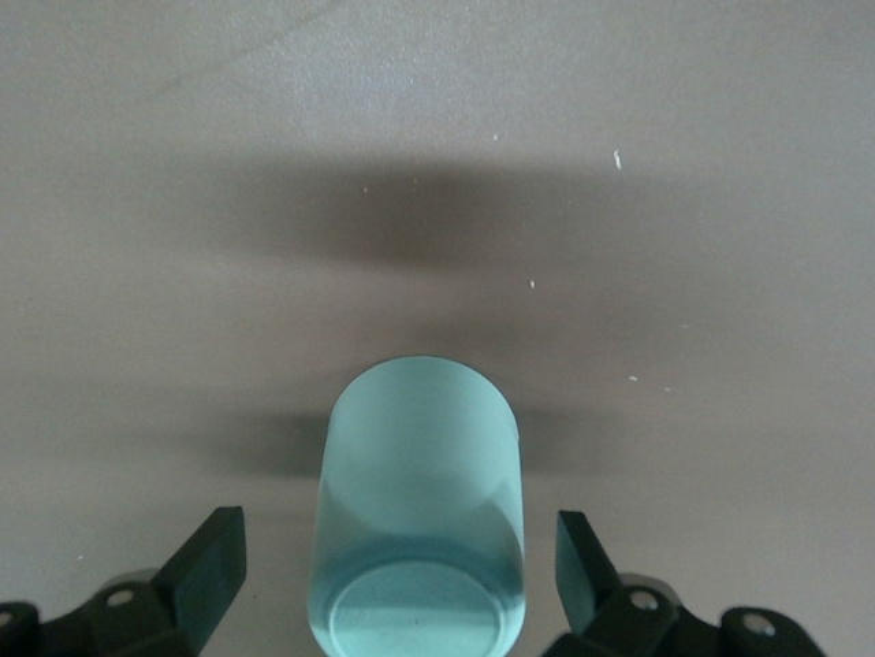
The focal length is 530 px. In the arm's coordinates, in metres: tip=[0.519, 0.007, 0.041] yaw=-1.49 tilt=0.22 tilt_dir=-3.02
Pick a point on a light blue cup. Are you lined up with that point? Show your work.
Light blue cup: at (417, 571)
Where the gripper would land: (406, 523)
Gap right in the image ≈ 0.004 m
Gap up in the image ≈ 0.016 m, after correcting for the viewing angle (in raw pixels, the point is below the landing spot)
Image right, in the arm's axes = (cos(yaw), sin(yaw)) = (cos(-1.49), sin(-1.49)) = (0.081, -0.997)
Image up, in the arm's axes = (-sin(yaw), cos(yaw)) = (0.997, 0.081)
Move = gap right * image right + gap up * image up = 0.004 * (0.081, -0.997) + 0.016 * (0.997, 0.081) = (0.016, -0.003) m
Goal = tip + move = (0.519, 0.007) + (0.016, -0.003) = (0.535, 0.004) m
Distance to move = sqrt(0.016^2 + (-0.003)^2) = 0.016 m
Lined up (within 0.02 m)? 0.016 < 0.02, so yes
